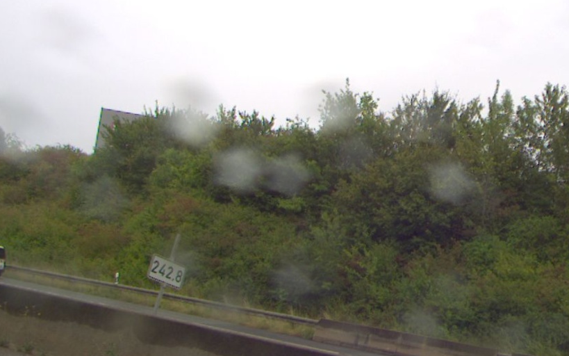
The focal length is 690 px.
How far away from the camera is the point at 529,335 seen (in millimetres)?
26299

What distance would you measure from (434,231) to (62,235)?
90.3ft

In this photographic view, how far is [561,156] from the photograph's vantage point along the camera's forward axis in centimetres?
3267

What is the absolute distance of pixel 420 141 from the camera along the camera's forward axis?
125ft

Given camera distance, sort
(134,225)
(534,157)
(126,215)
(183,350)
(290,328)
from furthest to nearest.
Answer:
1. (126,215)
2. (134,225)
3. (534,157)
4. (290,328)
5. (183,350)

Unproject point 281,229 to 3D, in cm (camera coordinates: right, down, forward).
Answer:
(-15, 285, 3968)

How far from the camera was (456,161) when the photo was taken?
1516 inches

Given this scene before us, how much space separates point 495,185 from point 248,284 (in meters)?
14.9

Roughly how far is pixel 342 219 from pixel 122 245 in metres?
15.2

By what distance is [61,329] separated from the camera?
9.46 metres

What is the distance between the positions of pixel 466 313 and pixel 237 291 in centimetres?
1385

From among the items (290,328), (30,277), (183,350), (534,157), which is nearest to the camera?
(183,350)

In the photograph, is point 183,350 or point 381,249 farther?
point 381,249

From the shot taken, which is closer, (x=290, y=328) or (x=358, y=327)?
(x=358, y=327)

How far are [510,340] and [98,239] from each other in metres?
28.4

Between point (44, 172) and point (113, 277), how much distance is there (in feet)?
92.6

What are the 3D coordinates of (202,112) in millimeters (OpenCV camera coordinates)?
(-8354, -6492, 76940)

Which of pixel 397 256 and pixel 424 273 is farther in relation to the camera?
pixel 397 256

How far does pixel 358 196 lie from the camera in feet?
125

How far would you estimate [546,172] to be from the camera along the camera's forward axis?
1489 inches

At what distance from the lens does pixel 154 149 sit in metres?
61.7

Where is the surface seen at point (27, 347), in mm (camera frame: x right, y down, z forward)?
(-3334, 2157, 9482)

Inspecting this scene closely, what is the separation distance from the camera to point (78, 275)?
42975 millimetres
